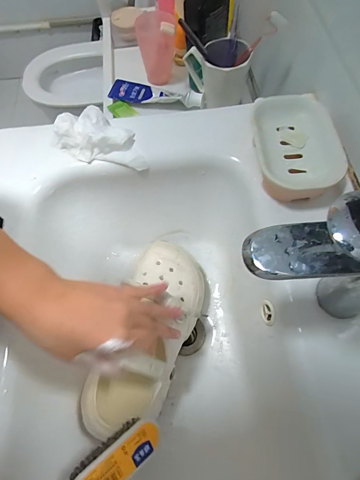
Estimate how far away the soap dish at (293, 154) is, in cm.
37.0
